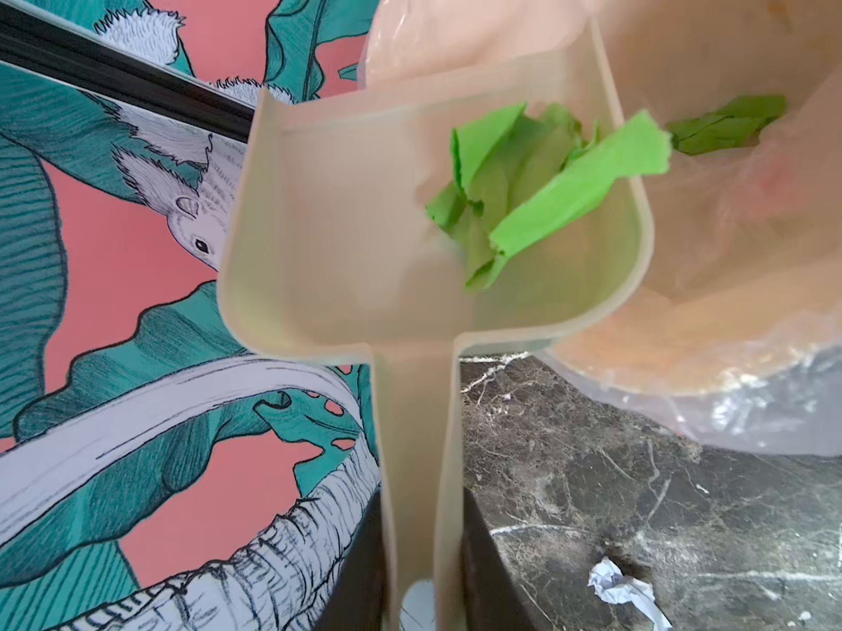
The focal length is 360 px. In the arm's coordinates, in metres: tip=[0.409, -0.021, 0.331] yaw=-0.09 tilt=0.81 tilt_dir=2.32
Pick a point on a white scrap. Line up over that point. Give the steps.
White scrap: pixel (616, 588)
Where the gripper would land: (618, 372)
Error right in the picture ≈ -0.003 m
Error up in the picture ≈ -0.185 m
Picture right, in the arm's axes = (cos(yaw), sin(yaw)) = (cos(-0.09), sin(-0.09)) = (0.996, -0.090)
Picture up, in the arm's axes = (-sin(yaw), cos(yaw)) = (0.090, 0.996)
Move = error right · picture right + error up · picture up = -0.003 · (0.996, -0.090) + (-0.185) · (0.090, 0.996) = (-0.020, -0.184) m
New position = tip + move = (0.409, -0.021) + (-0.020, -0.184) = (0.389, -0.205) m
Length of the move = √((-0.020)² + (-0.184)²) = 0.185 m
Lined up before moving (within 0.02 m)? 0.185 ≥ 0.02, so no
